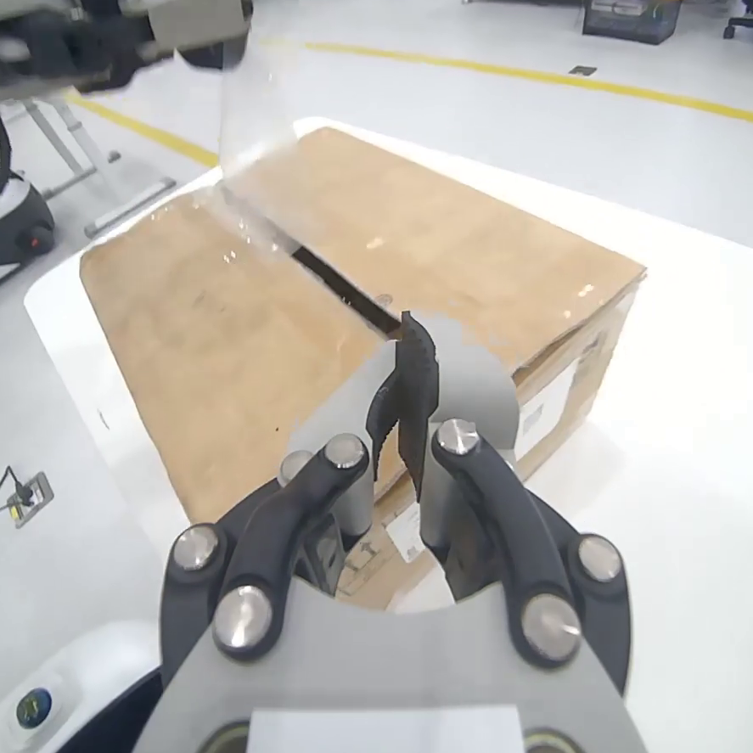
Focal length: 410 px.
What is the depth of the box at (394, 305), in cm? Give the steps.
True size ≈ 29.9 cm
Endpoints: (110, 347), (643, 269)
Size in pixels = sqrt((643 - 110)^2 + (347 - 269)^2) = 539 px
Distance = focal length * true size / size in pixels = 410 * 29.9 / 539 = 22.7 cm
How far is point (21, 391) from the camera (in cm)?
128.5
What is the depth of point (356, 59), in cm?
257.7
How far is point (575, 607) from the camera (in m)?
0.063
